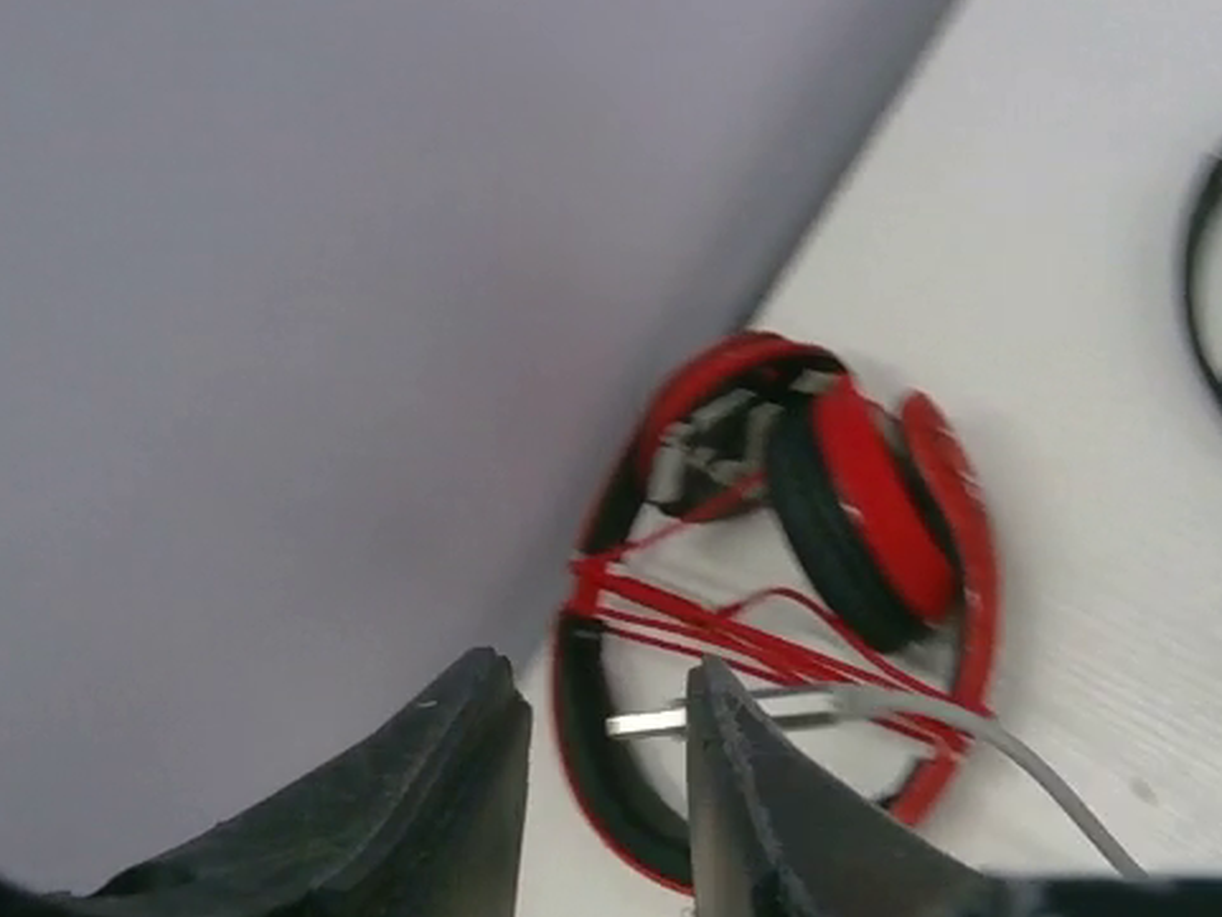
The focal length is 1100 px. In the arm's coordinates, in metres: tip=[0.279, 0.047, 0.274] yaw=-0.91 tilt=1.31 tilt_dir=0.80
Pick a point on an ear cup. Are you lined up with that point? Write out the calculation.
Ear cup: at (824, 537)
Going straight down, the gripper lands at: (993, 870)
Offset right in the image ~ -0.025 m
Offset up in the image ~ 0.094 m
Image right, in the arm's axes = (cos(yaw), sin(yaw)) = (cos(-0.91), sin(-0.91)) = (0.614, -0.790)
Image up, in the arm's axes = (-sin(yaw), cos(yaw)) = (0.790, 0.614)
Move = offset right * image right + offset up * image up = -0.025 * (0.614, -0.790) + 0.094 * (0.790, 0.614) = (0.059, 0.077) m
Goal = tip + move = (0.279, 0.047) + (0.059, 0.077) = (0.338, 0.124) m
Length of the move = sqrt(0.059**2 + 0.077**2) = 0.097 m
Lined up (within 0.02 m)? 0.097 >= 0.02, so no
